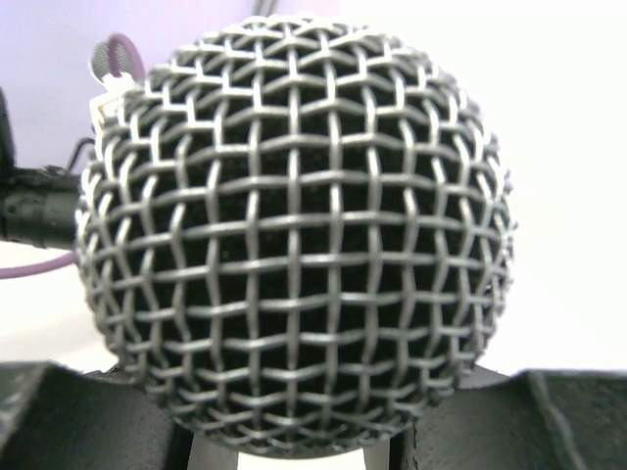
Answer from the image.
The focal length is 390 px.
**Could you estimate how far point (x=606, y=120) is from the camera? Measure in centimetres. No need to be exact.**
Approximately 45 centimetres.

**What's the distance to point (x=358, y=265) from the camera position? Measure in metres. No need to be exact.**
Approximately 0.05 metres.

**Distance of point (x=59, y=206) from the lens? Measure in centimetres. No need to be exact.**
It's 28 centimetres away.

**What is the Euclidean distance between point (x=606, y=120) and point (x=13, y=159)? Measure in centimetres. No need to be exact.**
I'd say 59 centimetres.

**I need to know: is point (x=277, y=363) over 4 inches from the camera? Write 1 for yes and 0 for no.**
0

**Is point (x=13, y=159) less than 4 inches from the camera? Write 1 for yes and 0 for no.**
0

